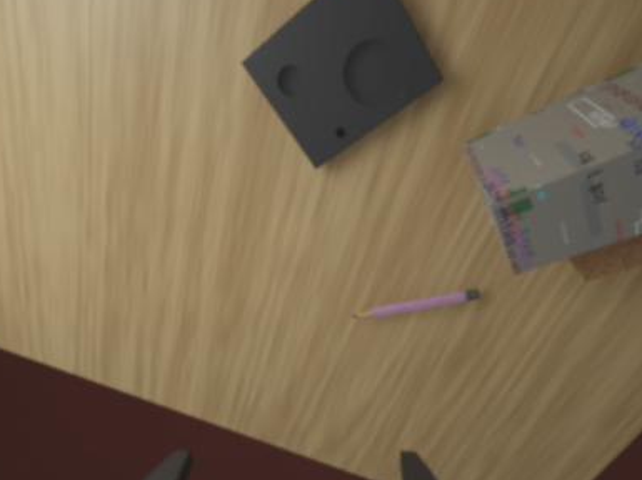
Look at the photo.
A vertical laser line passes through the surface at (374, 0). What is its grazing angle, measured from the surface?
90°.
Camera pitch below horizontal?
64°.
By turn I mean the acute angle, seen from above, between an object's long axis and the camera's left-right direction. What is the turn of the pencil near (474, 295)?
19°.
